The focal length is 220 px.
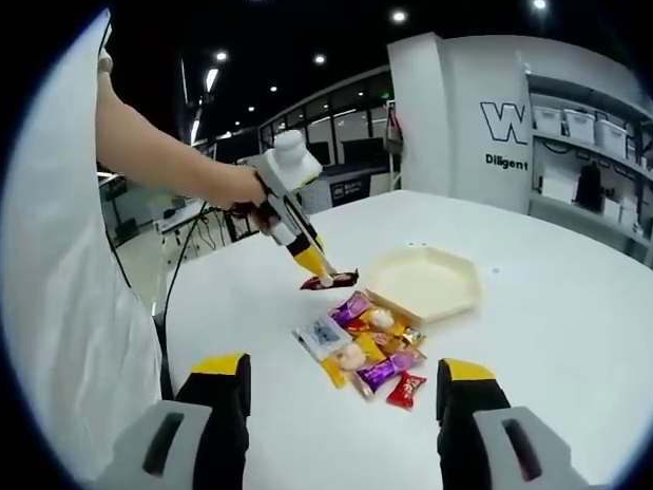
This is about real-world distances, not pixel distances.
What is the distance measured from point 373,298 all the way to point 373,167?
2.568m

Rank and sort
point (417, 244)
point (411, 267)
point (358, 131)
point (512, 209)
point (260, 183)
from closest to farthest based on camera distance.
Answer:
point (260, 183) → point (411, 267) → point (417, 244) → point (512, 209) → point (358, 131)

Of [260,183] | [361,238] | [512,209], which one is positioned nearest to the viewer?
[260,183]

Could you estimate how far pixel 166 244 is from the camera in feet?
11.464

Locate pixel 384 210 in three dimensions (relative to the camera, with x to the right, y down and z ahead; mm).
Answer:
(227, -137, 853)

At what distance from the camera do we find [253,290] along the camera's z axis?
17.59 inches

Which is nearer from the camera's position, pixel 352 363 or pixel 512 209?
pixel 352 363

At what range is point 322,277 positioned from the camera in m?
0.328

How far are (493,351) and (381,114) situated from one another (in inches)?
149.58

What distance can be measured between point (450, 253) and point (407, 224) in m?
0.289

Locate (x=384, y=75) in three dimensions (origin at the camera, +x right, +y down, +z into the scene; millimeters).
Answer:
(867, -2757, 2738)

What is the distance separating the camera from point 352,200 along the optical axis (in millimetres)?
2506

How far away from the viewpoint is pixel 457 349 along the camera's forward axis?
0.236 metres

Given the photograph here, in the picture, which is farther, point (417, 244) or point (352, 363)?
point (417, 244)

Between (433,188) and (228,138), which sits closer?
(433,188)

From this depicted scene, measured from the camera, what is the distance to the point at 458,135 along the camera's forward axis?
2.026 metres

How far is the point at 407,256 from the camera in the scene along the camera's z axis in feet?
1.465

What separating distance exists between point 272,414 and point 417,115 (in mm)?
2799

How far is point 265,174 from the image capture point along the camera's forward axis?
0.274 m

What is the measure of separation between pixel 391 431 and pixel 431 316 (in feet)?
0.536

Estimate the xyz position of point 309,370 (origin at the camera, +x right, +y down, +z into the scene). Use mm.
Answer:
(-24, 159, 252)

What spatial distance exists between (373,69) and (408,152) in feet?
5.868

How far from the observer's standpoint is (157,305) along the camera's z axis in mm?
1867
